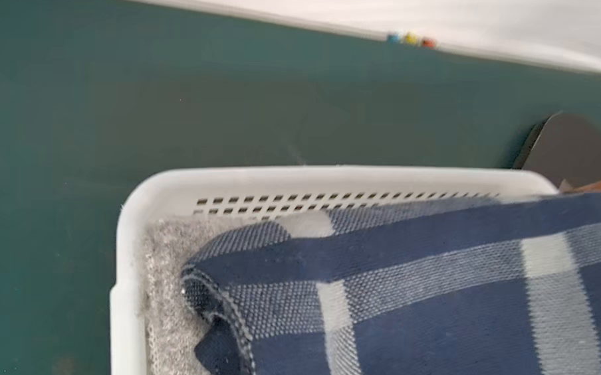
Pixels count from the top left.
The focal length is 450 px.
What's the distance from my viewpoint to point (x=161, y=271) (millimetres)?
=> 228
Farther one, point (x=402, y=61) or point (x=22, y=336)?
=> point (x=402, y=61)
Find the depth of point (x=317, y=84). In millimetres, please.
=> 446
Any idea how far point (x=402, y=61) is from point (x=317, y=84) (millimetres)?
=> 109
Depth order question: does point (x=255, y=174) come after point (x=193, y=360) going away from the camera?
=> yep
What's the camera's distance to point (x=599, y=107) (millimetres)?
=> 618
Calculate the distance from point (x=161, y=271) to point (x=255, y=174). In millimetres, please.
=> 86
